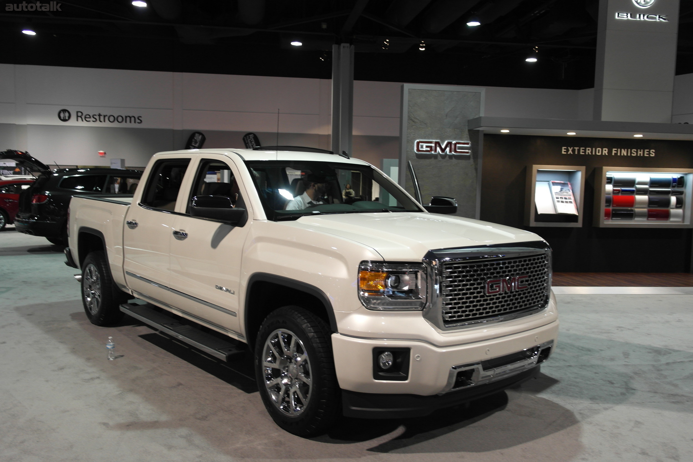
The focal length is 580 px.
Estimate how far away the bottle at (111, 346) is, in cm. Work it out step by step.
Edges: (110, 336), (110, 360)
Physical size ≈ 21.0 cm
Size in the image = 360 - 336 = 24 px
Depth = focal length * physical size / size in the image = 580 * 21.0 / 24 = 507.5 cm
